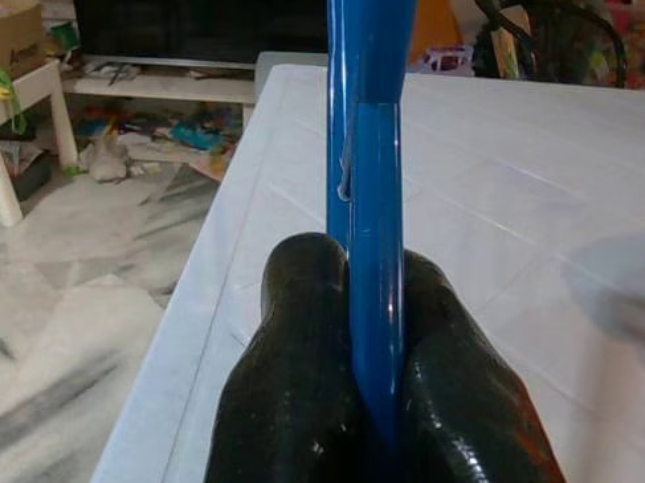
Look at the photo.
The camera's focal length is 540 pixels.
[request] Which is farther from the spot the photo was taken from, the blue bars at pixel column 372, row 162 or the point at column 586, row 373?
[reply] the point at column 586, row 373
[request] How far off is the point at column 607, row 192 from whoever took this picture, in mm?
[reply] 475 mm
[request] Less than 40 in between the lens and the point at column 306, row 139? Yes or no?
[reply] yes
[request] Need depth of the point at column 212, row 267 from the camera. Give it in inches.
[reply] 13.2 in
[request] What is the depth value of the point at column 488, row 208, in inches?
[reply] 17.0 in
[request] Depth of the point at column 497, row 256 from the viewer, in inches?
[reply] 14.6 in
